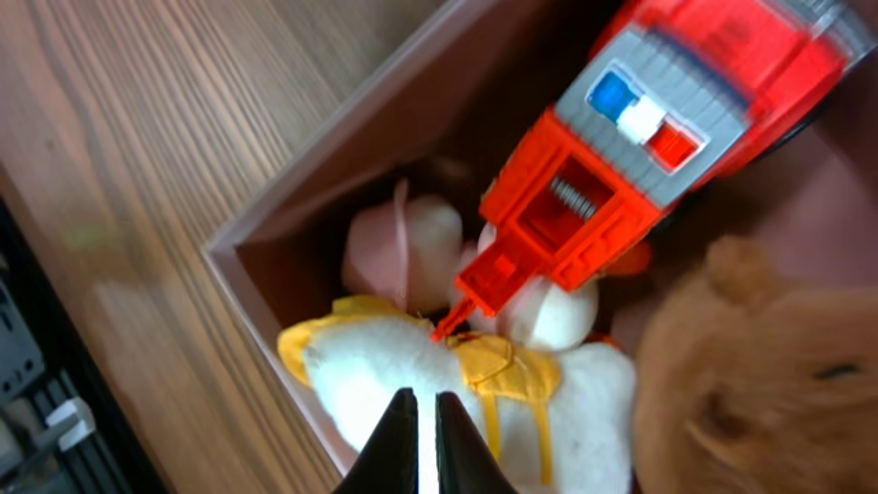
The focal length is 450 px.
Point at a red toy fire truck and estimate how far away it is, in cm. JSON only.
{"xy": [711, 70], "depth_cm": 11.4}
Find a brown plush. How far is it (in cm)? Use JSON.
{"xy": [757, 409], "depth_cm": 10.3}
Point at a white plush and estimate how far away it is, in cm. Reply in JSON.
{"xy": [373, 357], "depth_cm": 12.5}
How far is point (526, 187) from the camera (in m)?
0.140
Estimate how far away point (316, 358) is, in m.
0.129
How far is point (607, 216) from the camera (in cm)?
13.0
